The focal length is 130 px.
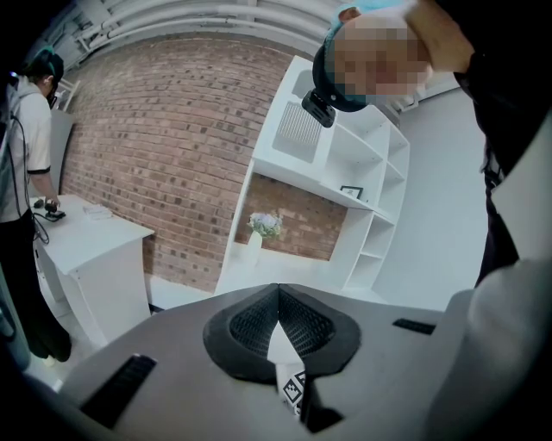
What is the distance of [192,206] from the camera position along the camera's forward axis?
71.0cm

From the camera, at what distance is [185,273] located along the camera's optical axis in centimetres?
76.2

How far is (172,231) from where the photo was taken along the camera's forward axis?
703 mm

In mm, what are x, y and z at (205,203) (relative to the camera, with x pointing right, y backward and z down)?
(-427, -726, -91)

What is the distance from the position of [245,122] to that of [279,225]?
663 millimetres

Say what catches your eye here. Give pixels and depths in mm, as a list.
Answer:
- brick wall (164, 156): 613 mm

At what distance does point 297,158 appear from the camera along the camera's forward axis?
48.5 cm

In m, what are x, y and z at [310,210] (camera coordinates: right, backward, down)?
(0.229, -0.868, -0.056)

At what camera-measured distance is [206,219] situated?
742 mm

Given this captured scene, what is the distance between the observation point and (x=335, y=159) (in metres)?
0.777

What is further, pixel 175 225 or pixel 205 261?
pixel 205 261

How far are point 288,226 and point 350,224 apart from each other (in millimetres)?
412

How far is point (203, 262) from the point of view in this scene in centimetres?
78.1

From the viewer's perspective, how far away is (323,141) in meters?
0.491

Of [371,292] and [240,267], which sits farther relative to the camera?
[371,292]

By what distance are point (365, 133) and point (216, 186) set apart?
111.2 cm

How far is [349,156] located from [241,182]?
2.321ft
